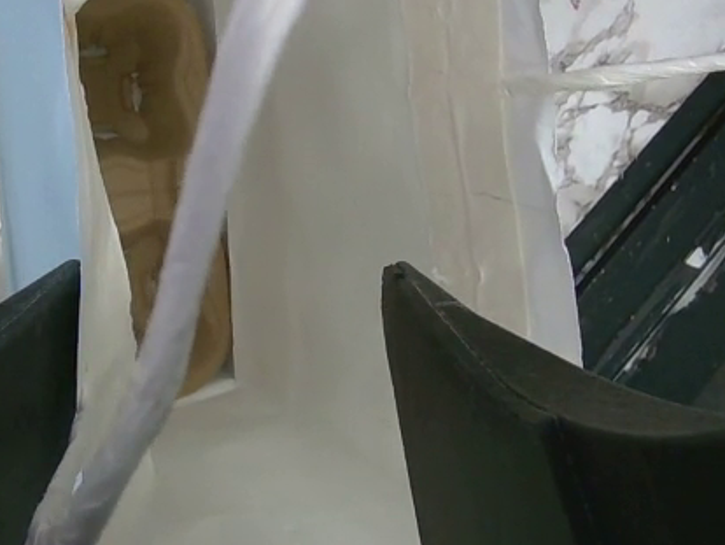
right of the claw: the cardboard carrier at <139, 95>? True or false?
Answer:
False.
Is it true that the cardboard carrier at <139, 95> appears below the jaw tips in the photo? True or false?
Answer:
False.
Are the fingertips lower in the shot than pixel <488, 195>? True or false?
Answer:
True.
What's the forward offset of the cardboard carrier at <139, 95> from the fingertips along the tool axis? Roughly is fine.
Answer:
20 centimetres.
